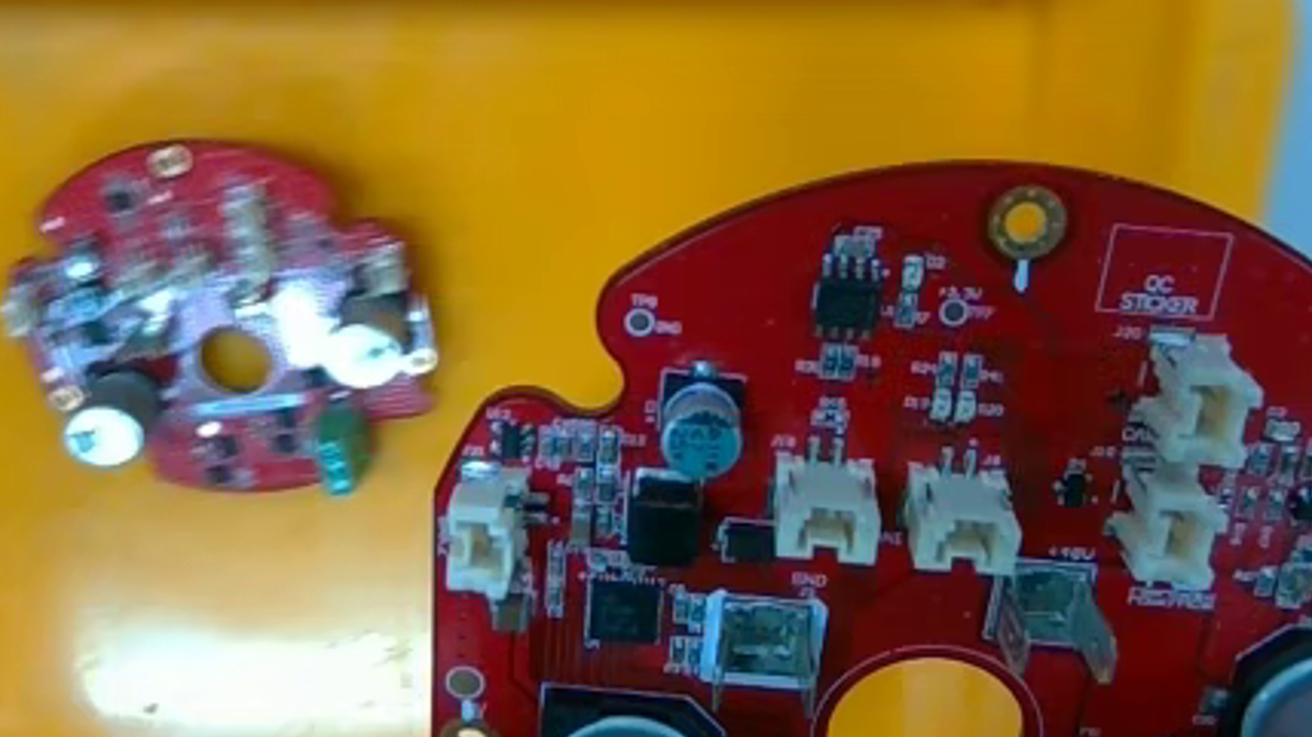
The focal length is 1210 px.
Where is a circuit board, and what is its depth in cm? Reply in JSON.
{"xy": [136, 295], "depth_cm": 26.4}
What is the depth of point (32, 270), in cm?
26.1
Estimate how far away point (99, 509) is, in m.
0.295
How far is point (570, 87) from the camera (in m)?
0.260
